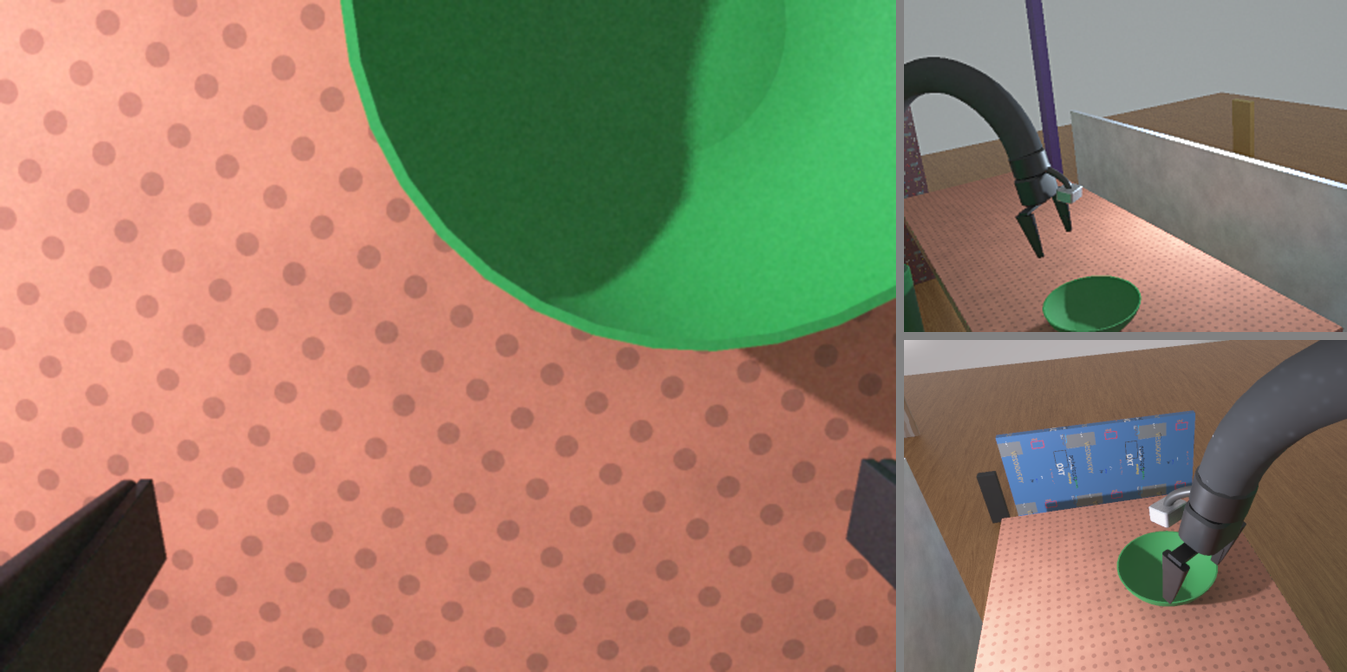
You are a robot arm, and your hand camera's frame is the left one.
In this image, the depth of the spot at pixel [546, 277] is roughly 18.9 cm.
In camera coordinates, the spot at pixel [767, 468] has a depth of 23.5 cm.
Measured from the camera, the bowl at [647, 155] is 21.7 cm away.
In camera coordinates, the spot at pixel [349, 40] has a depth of 16.8 cm.
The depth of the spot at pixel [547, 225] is 20.5 cm.
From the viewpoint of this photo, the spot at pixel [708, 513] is 23.8 cm away.
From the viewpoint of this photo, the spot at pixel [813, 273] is 19.0 cm away.
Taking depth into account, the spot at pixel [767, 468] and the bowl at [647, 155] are 11.7 cm apart.
